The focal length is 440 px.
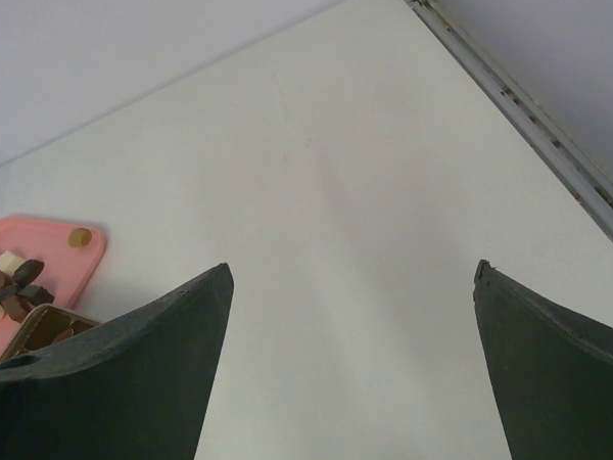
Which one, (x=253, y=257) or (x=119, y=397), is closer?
(x=119, y=397)

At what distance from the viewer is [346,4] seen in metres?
0.666

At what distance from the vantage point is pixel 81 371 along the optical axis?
0.072 metres

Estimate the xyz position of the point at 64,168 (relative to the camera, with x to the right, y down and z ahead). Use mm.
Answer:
(-353, -91, 687)

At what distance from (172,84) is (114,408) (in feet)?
2.291

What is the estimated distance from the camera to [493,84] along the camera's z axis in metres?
0.529

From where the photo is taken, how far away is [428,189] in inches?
17.72

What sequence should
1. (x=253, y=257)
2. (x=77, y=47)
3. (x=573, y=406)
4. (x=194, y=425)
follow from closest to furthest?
(x=573, y=406) < (x=194, y=425) < (x=253, y=257) < (x=77, y=47)

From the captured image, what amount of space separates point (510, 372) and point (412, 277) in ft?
0.994

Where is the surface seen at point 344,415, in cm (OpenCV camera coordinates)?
(3.3, 15.5, 36.8)

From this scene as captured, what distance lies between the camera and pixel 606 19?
1.133ft

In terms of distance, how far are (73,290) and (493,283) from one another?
534mm

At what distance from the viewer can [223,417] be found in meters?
0.406

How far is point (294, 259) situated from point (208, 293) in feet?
1.098

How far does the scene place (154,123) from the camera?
668 mm

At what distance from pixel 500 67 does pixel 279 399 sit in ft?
1.559

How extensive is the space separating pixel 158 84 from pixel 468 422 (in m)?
0.640

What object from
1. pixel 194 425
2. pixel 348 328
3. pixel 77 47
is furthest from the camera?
pixel 77 47

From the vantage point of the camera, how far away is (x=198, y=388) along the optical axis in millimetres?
121

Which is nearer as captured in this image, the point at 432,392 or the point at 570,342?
the point at 570,342

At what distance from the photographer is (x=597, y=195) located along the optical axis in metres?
0.422

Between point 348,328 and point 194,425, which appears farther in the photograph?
point 348,328

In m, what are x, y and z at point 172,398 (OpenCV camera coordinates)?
(-0.030, 0.038, 0.104)
